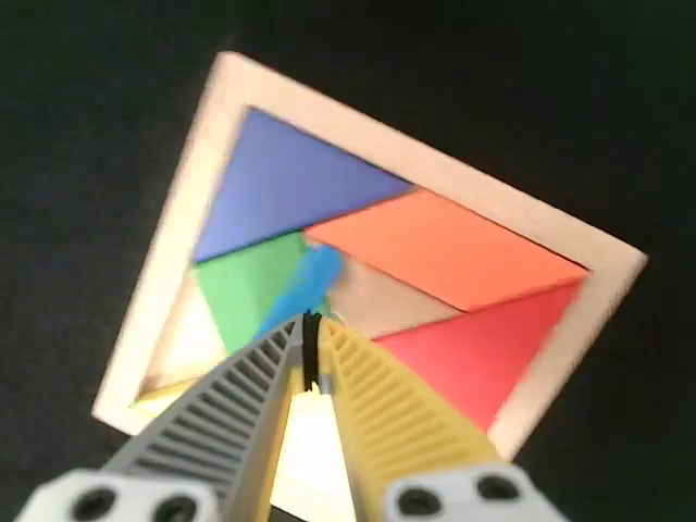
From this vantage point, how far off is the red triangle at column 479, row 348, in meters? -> Roughly 0.142 m.
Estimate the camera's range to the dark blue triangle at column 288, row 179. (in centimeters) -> Roughly 13.7 cm.
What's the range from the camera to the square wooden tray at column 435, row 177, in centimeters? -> Roughly 13.1 cm.
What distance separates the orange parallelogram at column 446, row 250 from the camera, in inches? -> Roughly 5.4 in.
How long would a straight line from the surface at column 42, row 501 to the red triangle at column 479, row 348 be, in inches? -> Roughly 4.3 in.
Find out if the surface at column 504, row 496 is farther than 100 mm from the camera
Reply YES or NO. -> NO.
